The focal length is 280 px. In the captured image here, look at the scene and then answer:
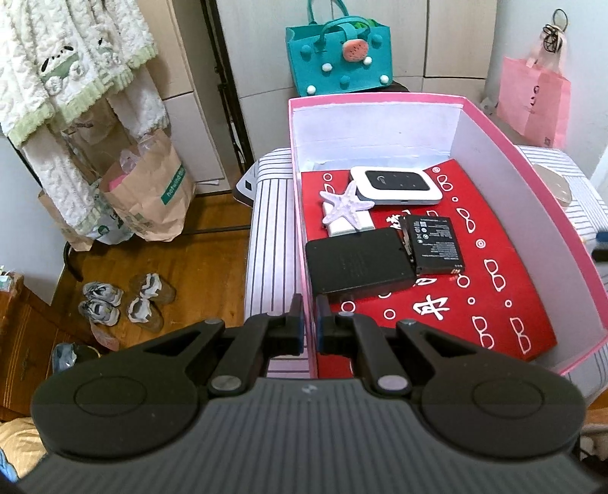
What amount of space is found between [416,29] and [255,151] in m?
0.799

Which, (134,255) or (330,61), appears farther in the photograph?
(134,255)

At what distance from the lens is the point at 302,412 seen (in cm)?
4.9

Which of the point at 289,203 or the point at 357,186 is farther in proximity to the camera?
the point at 289,203

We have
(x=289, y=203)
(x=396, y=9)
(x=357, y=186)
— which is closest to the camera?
(x=357, y=186)

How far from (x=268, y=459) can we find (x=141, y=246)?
1.410 m

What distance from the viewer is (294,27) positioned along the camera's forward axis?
698mm

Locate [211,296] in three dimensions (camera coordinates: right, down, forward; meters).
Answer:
(-0.362, 0.233, 1.018)

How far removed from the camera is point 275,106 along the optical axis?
3.098ft

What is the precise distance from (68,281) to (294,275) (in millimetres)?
1418

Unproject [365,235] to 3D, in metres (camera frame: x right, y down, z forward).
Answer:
(0.055, 0.000, 0.262)

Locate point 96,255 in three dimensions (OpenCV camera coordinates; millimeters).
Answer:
(-1109, 108, 1195)

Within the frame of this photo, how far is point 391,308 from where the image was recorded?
0.754 ft

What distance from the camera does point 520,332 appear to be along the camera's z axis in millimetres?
180

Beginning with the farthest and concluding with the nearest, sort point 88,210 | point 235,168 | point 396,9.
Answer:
point 235,168 → point 396,9 → point 88,210

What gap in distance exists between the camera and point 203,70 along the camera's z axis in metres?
0.960

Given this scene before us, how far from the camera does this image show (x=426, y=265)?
23.3cm

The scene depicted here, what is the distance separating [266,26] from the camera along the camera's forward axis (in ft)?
2.345

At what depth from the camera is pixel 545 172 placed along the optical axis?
12.13 inches

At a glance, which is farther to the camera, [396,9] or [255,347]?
[396,9]

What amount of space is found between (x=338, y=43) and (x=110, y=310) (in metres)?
1.266

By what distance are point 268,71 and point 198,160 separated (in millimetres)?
550

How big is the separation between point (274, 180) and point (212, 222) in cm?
95.4
